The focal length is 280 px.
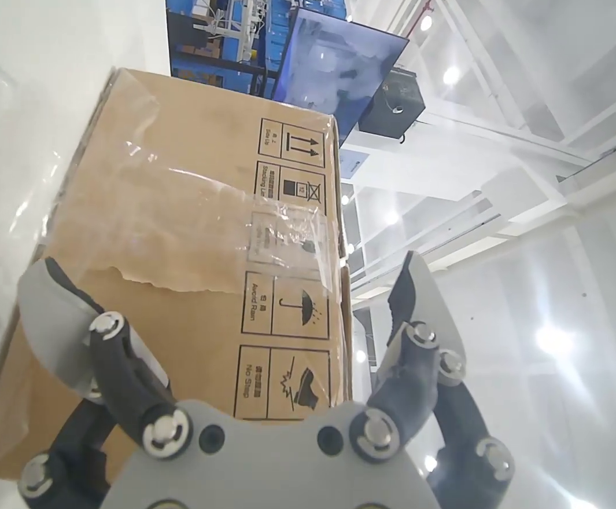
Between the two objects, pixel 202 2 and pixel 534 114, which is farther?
pixel 534 114

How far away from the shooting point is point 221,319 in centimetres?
13.4

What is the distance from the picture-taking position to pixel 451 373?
8.3cm

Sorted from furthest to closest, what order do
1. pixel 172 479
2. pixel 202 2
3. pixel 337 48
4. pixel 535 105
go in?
pixel 535 105 > pixel 202 2 > pixel 337 48 > pixel 172 479

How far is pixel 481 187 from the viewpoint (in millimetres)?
4262

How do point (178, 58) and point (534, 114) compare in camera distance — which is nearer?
point (178, 58)

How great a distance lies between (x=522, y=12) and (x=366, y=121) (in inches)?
96.22

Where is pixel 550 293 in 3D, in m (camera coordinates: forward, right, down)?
(3.865, 3.181, 0.507)

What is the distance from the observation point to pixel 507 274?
173.11 inches

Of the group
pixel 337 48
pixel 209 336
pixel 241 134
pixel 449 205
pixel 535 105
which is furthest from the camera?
pixel 449 205

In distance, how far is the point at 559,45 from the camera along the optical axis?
10.428 ft

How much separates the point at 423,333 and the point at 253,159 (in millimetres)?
139

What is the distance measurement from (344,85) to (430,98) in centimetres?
233.0

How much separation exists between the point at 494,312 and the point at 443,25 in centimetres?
449.2

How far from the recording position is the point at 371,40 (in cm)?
183.0

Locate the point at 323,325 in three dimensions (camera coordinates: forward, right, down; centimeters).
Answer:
(15.1, 0.8, 3.8)

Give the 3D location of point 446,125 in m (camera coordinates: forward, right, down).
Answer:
(3.720, 1.816, -1.686)

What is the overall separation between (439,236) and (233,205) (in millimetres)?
5337

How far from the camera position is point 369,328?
575.8 cm

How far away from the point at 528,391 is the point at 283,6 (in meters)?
5.840

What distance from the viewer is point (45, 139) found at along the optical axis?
0.349 ft

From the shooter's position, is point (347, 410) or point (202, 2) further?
point (202, 2)

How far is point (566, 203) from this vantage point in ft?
11.788
